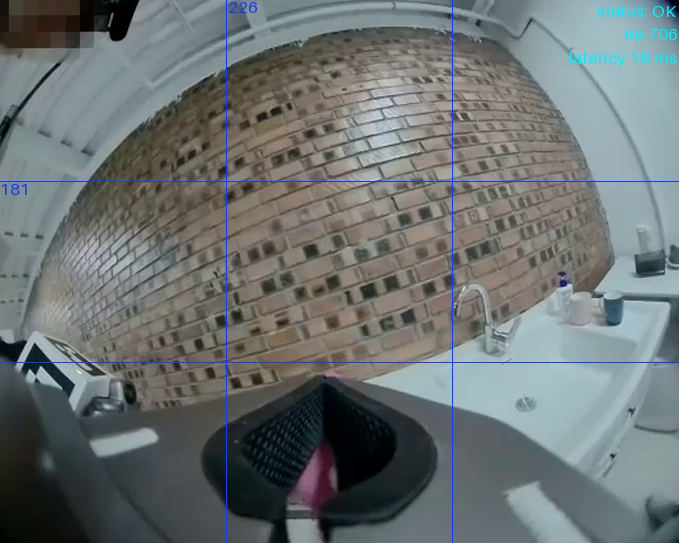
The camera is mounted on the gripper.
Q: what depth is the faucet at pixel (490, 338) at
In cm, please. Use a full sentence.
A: The picture puts the faucet at pixel (490, 338) at a depth of 51.7 cm.
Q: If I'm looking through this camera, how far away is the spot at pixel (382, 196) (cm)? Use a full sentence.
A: The distance between the lens and the spot at pixel (382, 196) is 61.0 cm.
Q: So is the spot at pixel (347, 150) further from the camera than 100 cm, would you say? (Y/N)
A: N
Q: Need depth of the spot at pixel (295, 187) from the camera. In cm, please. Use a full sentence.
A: In camera coordinates, the spot at pixel (295, 187) has a depth of 61.2 cm.
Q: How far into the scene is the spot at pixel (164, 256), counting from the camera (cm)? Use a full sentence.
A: From the viewpoint of this photo, the spot at pixel (164, 256) is 60.7 cm away.
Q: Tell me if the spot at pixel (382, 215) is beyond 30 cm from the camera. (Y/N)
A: Y
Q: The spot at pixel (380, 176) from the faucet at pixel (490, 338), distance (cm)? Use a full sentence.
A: The spot at pixel (380, 176) and the faucet at pixel (490, 338) sit about 64.2 cm from each other.
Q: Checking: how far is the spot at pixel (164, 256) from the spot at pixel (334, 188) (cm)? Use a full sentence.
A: The actual distance between the spot at pixel (164, 256) and the spot at pixel (334, 188) is close to 72.1 cm.
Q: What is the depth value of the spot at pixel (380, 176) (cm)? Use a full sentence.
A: The z-distance from the camera to the spot at pixel (380, 176) is 61.3 cm.
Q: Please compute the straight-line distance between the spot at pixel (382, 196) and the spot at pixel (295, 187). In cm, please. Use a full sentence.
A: The spot at pixel (382, 196) and the spot at pixel (295, 187) are 29.1 cm apart.
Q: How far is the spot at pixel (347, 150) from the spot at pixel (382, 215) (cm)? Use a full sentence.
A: The segment joining the spot at pixel (347, 150) and the spot at pixel (382, 215) has a length of 26.4 cm.
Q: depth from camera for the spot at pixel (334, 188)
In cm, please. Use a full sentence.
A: The spot at pixel (334, 188) lies at roughly 61.2 cm from the camera.
